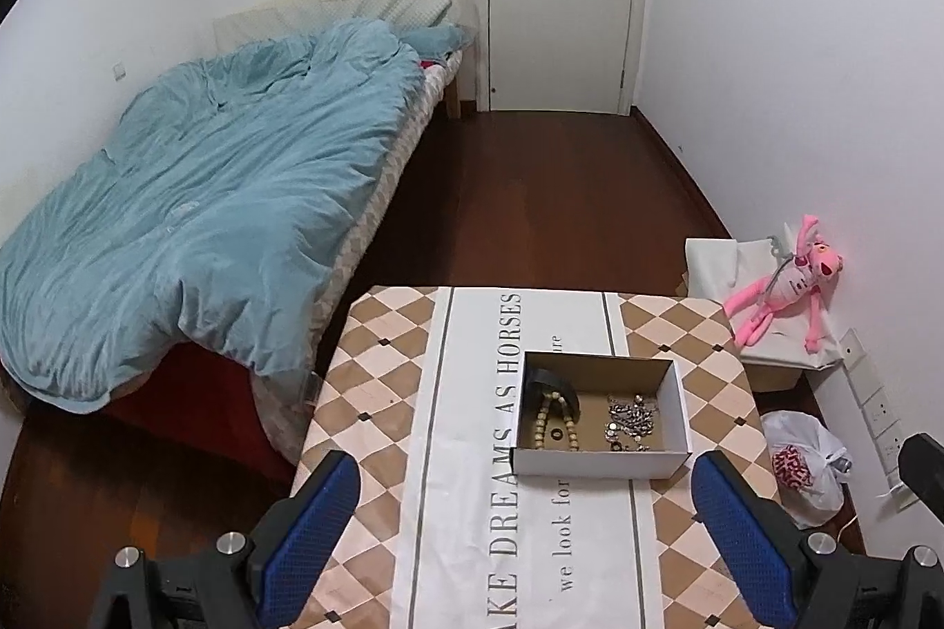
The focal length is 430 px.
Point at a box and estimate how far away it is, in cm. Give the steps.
Position in the image: (598, 379)
Edges: (600, 478), (603, 356)
Span in pixels = sqrt((603 - 600)^2 + (478 - 356)^2) = 122 px
True span: about 13.4 cm
Depth = focal length * true span / span in pixels = 430 * 13.4 / 122 = 47.2 cm
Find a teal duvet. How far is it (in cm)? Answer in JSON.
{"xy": [218, 204], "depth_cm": 49.5}
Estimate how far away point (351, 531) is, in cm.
38.2
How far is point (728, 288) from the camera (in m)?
1.005
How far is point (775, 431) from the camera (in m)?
0.829
